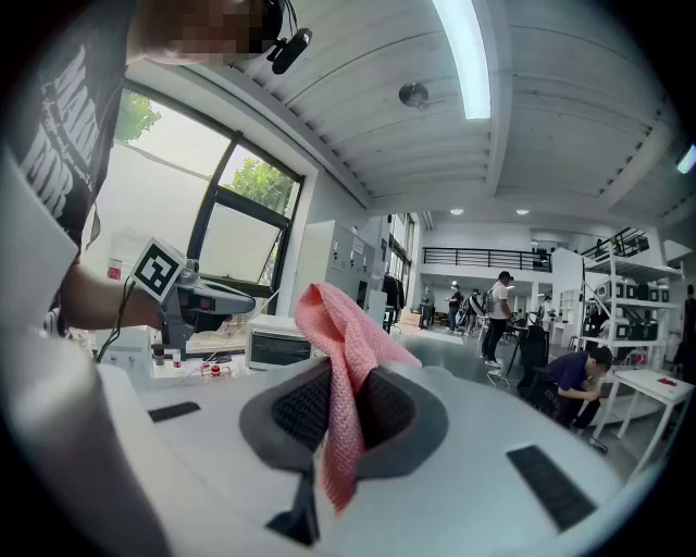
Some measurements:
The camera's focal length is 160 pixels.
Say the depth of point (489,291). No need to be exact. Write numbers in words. Two hundred thirty-three centimetres.
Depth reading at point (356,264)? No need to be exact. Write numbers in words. One hundred seventy-eight centimetres.
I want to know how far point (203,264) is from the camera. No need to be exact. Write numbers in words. One hundred twenty-six centimetres.
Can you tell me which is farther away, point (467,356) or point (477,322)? Point (477,322).
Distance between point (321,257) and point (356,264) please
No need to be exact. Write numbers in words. Forty-seven centimetres.
